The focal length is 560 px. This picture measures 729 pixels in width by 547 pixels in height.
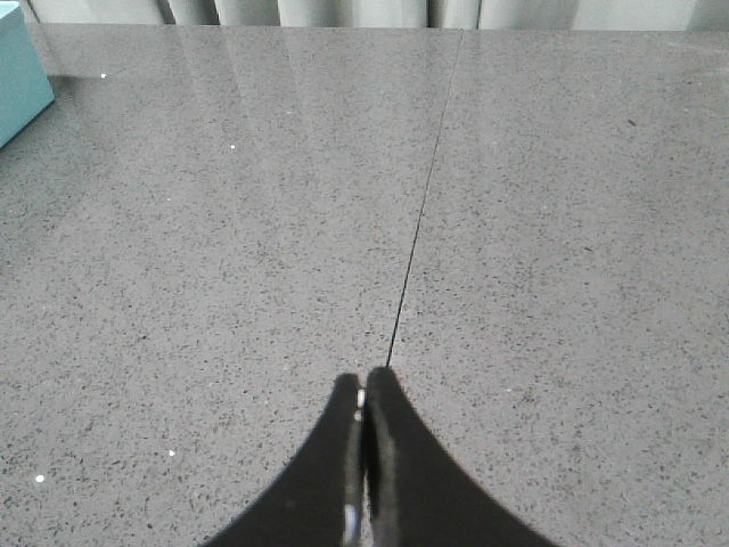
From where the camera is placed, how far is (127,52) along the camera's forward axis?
69.6 cm

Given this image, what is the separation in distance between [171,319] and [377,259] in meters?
0.151

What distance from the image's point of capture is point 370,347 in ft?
1.175

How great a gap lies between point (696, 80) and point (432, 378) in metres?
0.427

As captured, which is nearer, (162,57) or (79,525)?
(79,525)

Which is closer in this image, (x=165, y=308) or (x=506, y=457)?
(x=506, y=457)

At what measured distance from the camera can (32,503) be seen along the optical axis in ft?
0.996

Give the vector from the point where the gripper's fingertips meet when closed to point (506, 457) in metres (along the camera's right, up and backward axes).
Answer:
(0.074, -0.073, -0.184)

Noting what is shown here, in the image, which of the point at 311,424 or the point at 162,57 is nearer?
the point at 311,424

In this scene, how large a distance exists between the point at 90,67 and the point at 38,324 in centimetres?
40.4

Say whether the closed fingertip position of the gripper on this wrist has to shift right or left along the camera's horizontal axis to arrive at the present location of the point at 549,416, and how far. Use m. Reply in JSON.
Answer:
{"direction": "right", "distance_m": 0.102}

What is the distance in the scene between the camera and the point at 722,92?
0.526 metres

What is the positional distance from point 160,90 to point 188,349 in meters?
0.369

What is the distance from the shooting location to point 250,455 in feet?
1.028

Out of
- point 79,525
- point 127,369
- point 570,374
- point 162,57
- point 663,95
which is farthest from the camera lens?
point 162,57

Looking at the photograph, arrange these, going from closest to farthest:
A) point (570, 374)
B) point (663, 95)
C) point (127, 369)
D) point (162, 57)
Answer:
1. point (570, 374)
2. point (127, 369)
3. point (663, 95)
4. point (162, 57)

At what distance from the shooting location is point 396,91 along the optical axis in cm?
58.0

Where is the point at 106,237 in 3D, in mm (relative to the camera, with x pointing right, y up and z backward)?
(-205, 18, -455)

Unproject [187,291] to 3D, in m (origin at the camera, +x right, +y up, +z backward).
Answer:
(-0.125, -0.022, -0.406)

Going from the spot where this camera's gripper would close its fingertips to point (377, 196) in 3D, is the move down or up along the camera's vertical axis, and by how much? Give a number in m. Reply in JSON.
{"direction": "up", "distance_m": 0.085}

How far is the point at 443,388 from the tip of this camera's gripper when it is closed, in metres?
0.226

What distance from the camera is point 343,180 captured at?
0.483 metres

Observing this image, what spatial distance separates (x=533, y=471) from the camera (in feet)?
0.965

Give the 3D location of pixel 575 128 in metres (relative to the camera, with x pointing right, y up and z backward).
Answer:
(0.193, 0.119, -0.507)

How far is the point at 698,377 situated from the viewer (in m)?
0.324

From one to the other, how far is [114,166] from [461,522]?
1.750 feet

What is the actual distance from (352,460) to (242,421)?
26.6 cm
